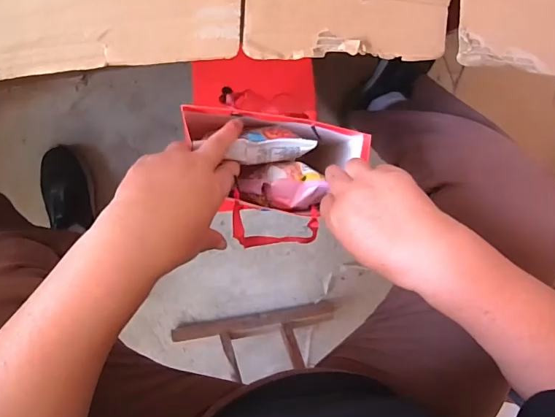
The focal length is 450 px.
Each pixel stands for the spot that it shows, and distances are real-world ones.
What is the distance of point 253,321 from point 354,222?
54.1cm

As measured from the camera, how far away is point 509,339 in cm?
31.2

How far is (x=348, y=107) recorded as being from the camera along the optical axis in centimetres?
80.5

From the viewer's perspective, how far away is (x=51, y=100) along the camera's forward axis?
740mm

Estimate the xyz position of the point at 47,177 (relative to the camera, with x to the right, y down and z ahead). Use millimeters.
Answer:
(-418, -51, 738)

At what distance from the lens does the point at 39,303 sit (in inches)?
11.07

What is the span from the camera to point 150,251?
0.31 m

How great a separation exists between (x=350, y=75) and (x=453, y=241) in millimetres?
565

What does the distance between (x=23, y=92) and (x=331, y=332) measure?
30.13 inches

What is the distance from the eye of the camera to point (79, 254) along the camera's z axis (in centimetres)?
29.7

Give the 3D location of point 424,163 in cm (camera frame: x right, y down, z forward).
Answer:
(17.9, -5.4, 52.7)

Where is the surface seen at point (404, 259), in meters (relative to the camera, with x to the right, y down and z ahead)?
(0.099, 0.040, 0.342)

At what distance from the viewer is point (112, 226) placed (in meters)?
0.31

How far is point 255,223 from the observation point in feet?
2.78

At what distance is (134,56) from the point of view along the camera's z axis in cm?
36.8
